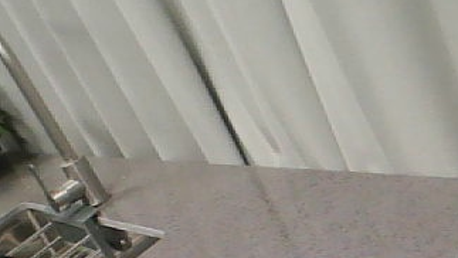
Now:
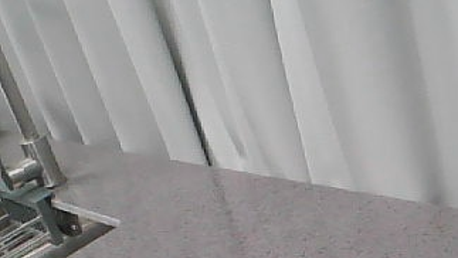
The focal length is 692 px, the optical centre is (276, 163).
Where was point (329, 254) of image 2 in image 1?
[373, 244]
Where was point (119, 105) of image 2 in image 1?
[151, 115]
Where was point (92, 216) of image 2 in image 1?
[138, 229]
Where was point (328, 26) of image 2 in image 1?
[340, 9]
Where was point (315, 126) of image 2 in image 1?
[343, 113]
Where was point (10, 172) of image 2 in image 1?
[55, 195]
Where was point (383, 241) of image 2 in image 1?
[427, 224]
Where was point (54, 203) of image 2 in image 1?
[101, 221]
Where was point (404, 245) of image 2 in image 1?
[449, 226]
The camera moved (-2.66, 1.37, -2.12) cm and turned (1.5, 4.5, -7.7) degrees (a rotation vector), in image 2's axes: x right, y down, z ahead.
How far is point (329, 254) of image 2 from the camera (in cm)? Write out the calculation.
Same point in image 1: (373, 244)
Lens distortion: small
Without the rotation = (373, 244) rotated by (-1.5, -4.5, 7.7) degrees = (306, 270)
Disparity in x = 306 - 329 = -23 px
Pixels from centre = 306 - 276 = 30 px
Depth = (focal length · move right - pixels from centre · move ahead) / disparity = (692 · (-2.66) - 30 · (-2.12)) / (-23) = (-1840.72 - (-63.6)) / (-23) = -1777.12 / (-23) = 77.3 cm
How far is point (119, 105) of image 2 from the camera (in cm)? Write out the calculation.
Same point in image 1: (151, 115)
Lens distortion: small
Without the rotation = (151, 115) rotated by (-1.5, -4.5, 7.7) degrees = (101, 112)
Disparity in x = 101 - 119 = -18 px
Pixels from centre = 101 - 276 = -175 px
Depth = (focal length · move right - pixels from centre · move ahead) / disparity = (692 · (-2.66) - (-175) · (-2.12)) / (-18) = (-1840.72 - 371) / (-18) = -2211.72 / (-18) = 122.9 cm
